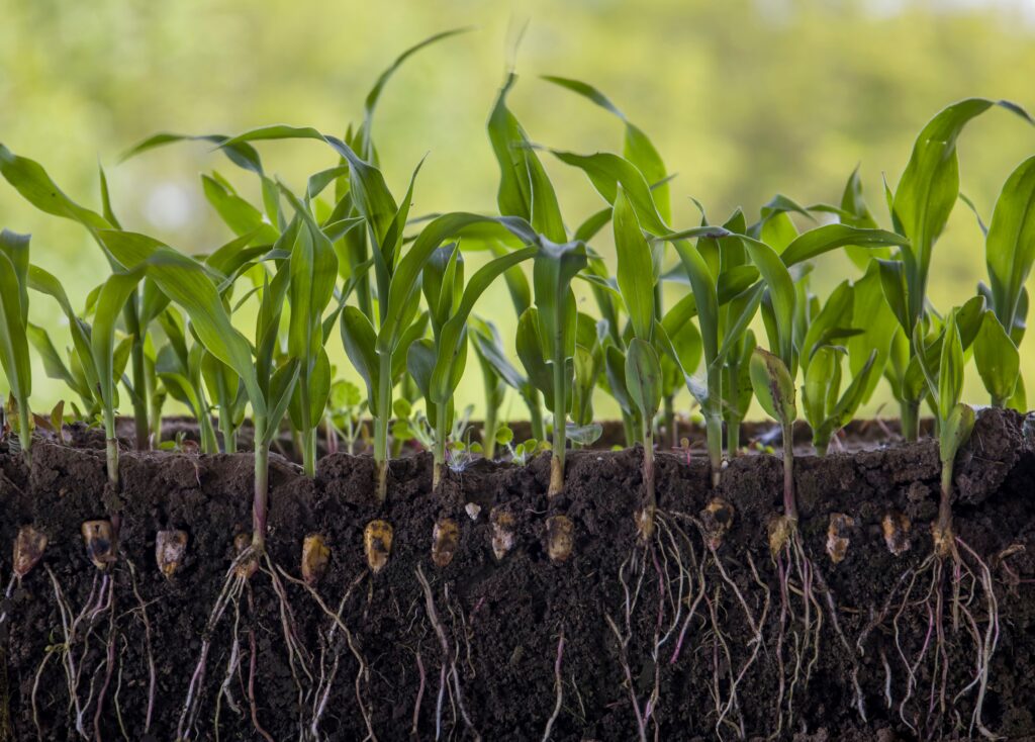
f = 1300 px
- From this vantage point, how far off is the young corn plant at <264, 420>? (Unit: meters)
- 0.326 m
- Is the corn seedling at <829, 368> more than 0.01 m in width?
- yes
- Report the point-to-point distance between the young corn plant at <264, 420> and the plant stem at <382, 427>. (Unit: meters)
- 0.031 m
- In the real world, how wide is the plant stem at <382, 427>? (Unit: meters)
- 0.003 m
- How wide is the young corn plant at <264, 420> where the fingers would close on it? (Unit: meters)
- 0.051 m
- Actual length of the plant stem at <382, 427>, please. (Unit: meters)
- 0.038 m
- How long is the root at <721, 621> at its longest point? (Unit: meters)
- 0.056 m
